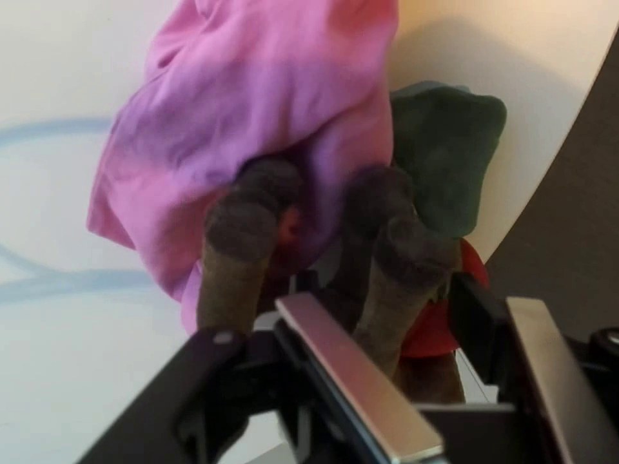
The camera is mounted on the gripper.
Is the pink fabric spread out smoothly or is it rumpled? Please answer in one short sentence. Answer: The pink fabric is rumpled.
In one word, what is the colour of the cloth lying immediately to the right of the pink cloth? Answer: Green
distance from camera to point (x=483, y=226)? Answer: 30.2 cm.
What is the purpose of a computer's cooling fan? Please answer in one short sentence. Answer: It moves air to carry heat away from the components.
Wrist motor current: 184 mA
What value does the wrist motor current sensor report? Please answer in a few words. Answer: 184 mA
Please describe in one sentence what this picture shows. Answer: A robotic gripper with brownish fingertips is positioned over a pink cloth, a dark green cloth and a red item on a white surface with blue lines.
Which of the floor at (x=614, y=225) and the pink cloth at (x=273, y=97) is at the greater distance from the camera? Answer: The floor.
